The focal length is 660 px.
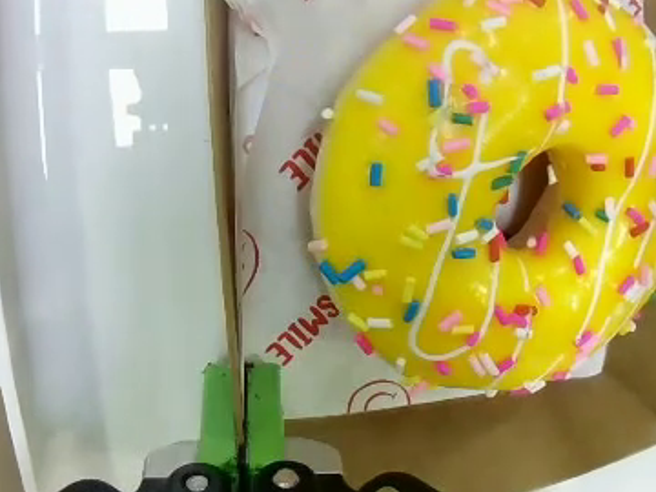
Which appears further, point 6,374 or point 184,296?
point 184,296

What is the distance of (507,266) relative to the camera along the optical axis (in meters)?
0.132

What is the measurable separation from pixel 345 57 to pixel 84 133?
0.192ft

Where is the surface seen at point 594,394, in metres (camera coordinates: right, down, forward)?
(0.080, 0.045, 0.183)

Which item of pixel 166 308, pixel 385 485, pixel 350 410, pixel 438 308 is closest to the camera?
pixel 385 485

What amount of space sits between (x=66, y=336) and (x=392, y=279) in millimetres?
76

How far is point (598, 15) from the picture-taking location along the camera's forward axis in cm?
12.0

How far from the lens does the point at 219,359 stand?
6.13 inches

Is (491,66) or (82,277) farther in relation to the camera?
(82,277)

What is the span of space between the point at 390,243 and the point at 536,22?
1.99 inches

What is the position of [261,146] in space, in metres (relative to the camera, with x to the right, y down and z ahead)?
(-0.014, -0.021, 0.139)

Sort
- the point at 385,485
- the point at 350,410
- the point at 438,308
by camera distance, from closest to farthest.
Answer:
the point at 385,485 → the point at 438,308 → the point at 350,410

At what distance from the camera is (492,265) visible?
13.1cm

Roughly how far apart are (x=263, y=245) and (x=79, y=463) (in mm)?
74

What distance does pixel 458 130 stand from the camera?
11.6 cm

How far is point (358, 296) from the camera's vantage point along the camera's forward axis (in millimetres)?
130

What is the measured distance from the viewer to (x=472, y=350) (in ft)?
0.441

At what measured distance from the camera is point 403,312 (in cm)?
13.0

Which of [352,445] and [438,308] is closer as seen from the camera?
[438,308]

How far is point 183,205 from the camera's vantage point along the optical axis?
0.468ft

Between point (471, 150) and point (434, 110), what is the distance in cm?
1.0

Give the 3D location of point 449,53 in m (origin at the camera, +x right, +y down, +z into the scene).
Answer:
(0.022, -0.035, 0.114)

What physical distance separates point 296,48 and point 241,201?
0.115 feet
